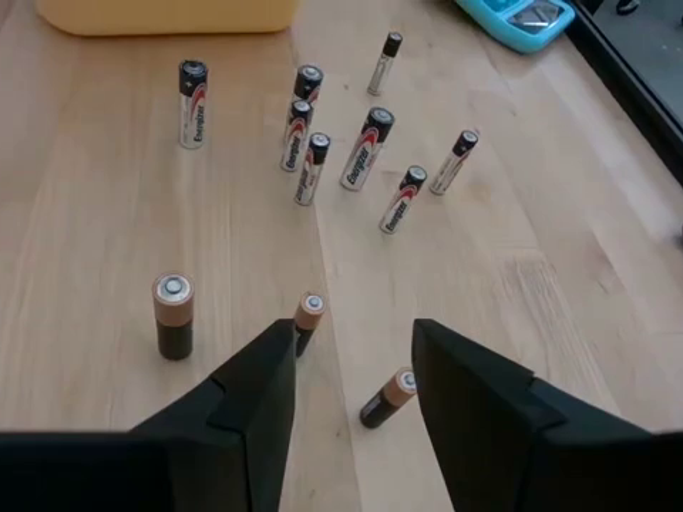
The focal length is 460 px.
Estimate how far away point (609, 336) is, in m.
0.248
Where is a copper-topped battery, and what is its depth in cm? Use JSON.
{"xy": [310, 310], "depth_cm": 16.9}
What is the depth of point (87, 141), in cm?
24.8
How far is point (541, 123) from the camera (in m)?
0.360
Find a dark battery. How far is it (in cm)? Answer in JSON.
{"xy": [192, 70], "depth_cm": 22.4}
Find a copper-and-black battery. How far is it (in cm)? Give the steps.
Pixel: (174, 293)
Endpoints: (155, 316), (192, 316)
Apparent span = 192 - 155 = 37 px
Real span ≈ 1.2 cm
Distance = focal length × real span / apparent span = 460 × 1.2 / 37 = 14.9 cm
